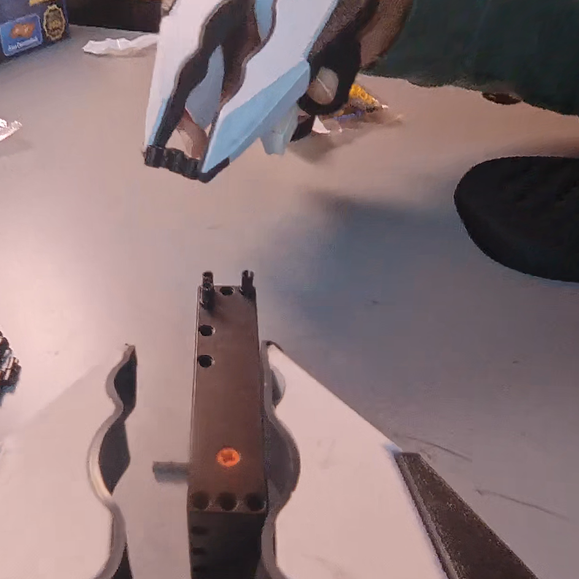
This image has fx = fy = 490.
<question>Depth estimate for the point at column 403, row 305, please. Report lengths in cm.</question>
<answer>30.6 cm</answer>
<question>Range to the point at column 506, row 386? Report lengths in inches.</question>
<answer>10.4 in</answer>
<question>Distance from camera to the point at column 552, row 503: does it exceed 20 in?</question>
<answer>no</answer>
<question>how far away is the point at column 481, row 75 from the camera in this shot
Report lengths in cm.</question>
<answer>38.0 cm</answer>
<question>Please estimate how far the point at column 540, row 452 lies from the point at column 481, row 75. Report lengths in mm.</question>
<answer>250 mm</answer>
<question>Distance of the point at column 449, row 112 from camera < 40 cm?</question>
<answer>no</answer>
